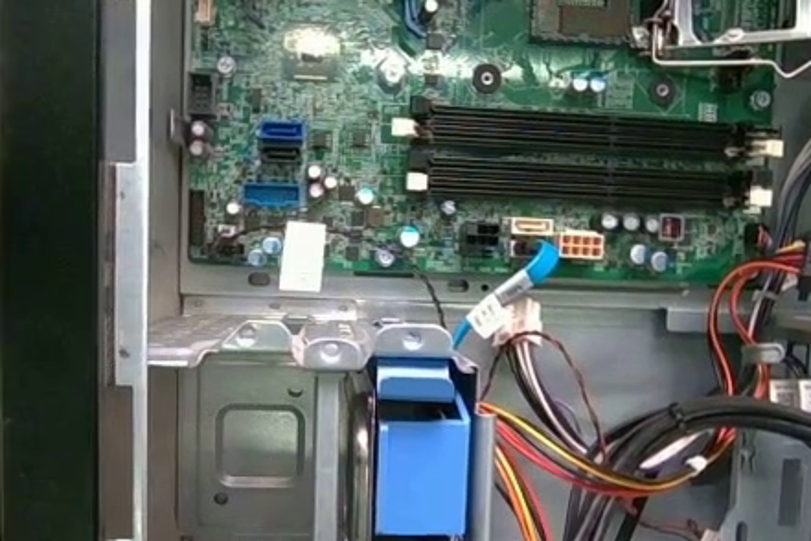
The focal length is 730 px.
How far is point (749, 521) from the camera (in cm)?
27.8
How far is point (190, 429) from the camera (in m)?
0.311
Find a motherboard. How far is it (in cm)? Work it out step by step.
Pixel: (423, 76)
Endpoints: (190, 63), (773, 80)
Apparent span = √((773 − 190)² + (80 − 63)²) = 583 px
Physical span ≈ 24.1 cm
Depth = focal length × physical span / apparent span = 730 × 24.1 / 583 = 30.2 cm
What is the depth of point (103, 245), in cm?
14.1
